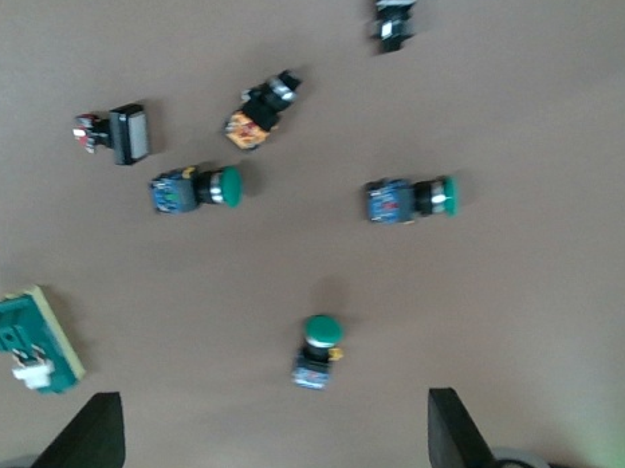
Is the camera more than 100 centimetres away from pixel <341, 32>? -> no
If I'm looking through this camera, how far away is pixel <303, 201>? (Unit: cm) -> 50.2 centimetres
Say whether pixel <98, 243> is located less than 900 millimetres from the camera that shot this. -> yes
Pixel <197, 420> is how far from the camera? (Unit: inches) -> 24.8 inches
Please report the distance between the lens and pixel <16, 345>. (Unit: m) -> 0.536 metres
